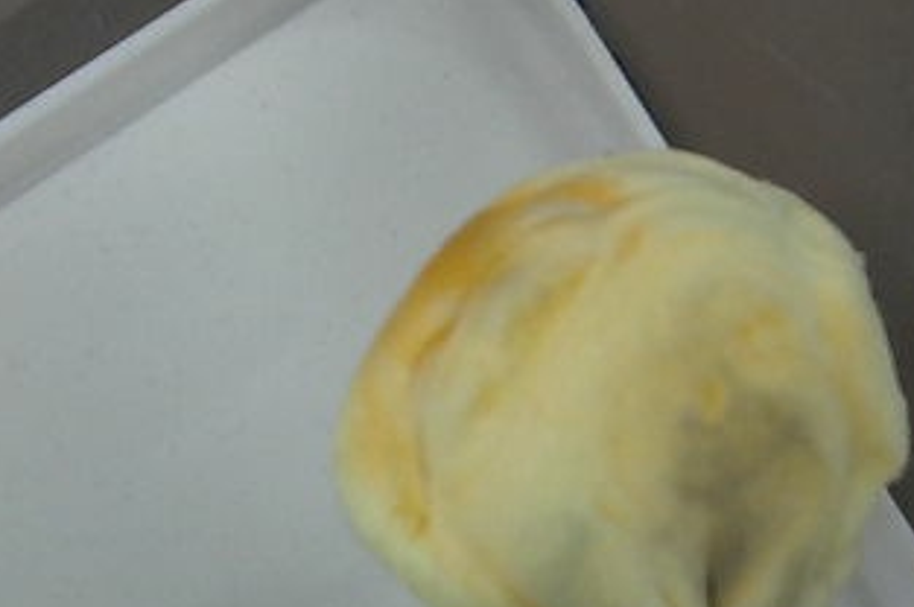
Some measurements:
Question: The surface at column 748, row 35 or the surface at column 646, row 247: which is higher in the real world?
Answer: surface at column 646, row 247

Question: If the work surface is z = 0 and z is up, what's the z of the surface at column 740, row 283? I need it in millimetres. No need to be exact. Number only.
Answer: 73

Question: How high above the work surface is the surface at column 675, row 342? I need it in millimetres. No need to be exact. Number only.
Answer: 75

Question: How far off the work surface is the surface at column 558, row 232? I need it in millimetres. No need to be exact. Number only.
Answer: 61

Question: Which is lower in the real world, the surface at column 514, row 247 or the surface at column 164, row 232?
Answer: surface at column 164, row 232

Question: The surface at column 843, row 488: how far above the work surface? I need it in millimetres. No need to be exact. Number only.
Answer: 80

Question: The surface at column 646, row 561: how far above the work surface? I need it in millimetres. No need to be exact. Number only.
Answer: 84

